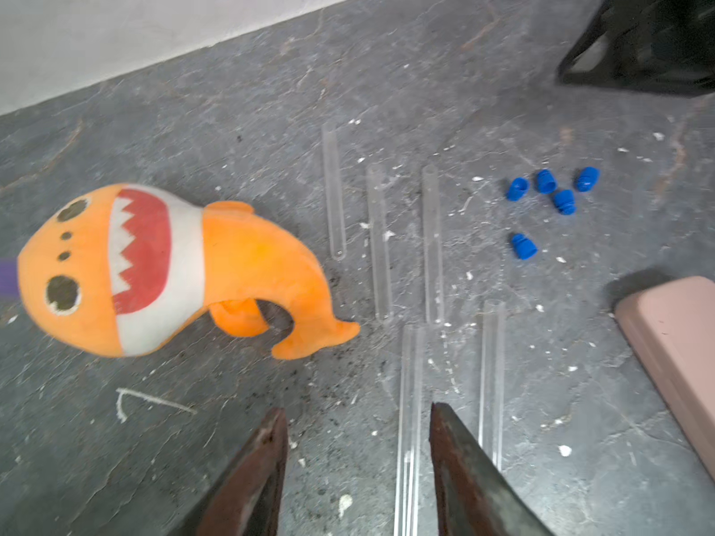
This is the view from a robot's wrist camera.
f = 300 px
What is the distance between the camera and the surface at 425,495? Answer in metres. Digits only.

0.214

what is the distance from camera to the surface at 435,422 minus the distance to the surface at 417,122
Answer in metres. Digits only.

-0.246

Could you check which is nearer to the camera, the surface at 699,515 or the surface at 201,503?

surface at 201,503

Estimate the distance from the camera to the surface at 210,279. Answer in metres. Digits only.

0.215

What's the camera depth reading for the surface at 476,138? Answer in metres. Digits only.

0.326

